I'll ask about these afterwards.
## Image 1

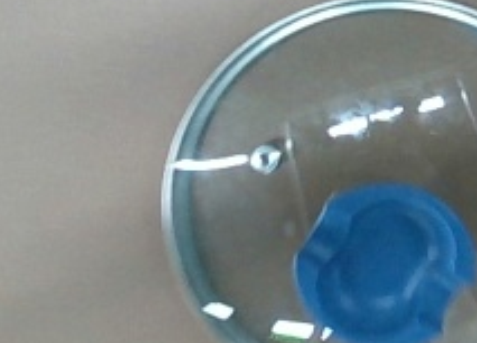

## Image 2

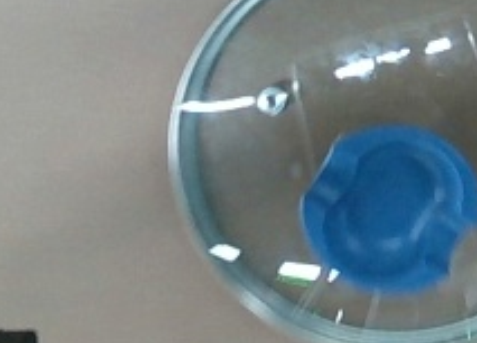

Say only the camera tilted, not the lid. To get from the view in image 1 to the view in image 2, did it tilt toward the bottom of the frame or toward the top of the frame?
toward the bottom of the frame
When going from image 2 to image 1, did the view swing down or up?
up
